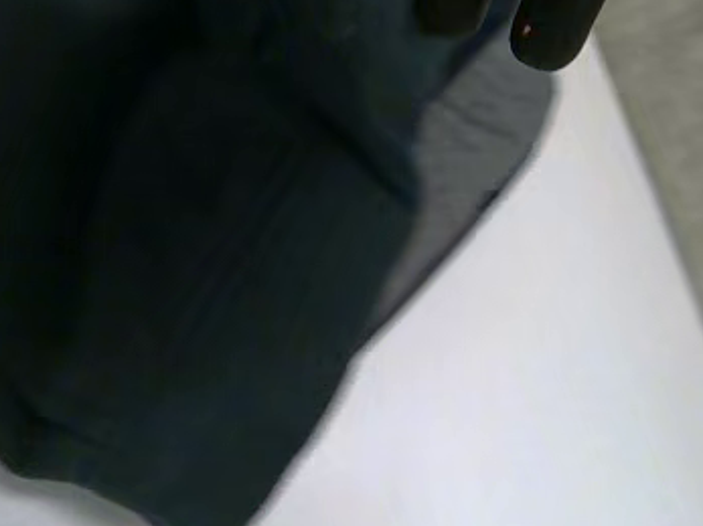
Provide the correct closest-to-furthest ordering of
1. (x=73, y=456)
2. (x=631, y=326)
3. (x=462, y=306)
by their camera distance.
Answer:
(x=73, y=456) < (x=462, y=306) < (x=631, y=326)

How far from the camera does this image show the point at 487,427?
35.5 cm

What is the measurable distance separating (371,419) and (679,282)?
43.4 centimetres

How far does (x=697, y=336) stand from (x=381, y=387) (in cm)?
41.5

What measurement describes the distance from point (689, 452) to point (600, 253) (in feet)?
0.44

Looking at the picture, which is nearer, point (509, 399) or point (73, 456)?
point (73, 456)

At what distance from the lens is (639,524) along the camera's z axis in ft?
1.45

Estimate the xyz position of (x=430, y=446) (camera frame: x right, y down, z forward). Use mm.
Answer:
(29, 69, 319)

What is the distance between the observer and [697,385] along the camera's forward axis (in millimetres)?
599

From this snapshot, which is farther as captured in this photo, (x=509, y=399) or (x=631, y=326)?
(x=631, y=326)

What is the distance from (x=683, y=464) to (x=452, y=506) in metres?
0.26

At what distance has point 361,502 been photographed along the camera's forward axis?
0.912 feet

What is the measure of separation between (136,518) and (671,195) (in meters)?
0.58

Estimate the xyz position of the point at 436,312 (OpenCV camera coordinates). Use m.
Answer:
(0.035, 0.021, 0.354)

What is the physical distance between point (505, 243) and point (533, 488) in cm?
12.2

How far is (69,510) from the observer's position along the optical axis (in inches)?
7.58

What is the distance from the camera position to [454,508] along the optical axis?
0.32 meters

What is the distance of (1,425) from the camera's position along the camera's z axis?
179 millimetres

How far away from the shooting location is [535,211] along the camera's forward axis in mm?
474

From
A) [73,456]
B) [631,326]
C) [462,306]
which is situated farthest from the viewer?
[631,326]

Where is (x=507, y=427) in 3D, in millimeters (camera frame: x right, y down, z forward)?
(66, 71, 369)

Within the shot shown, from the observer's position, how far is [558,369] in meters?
0.43
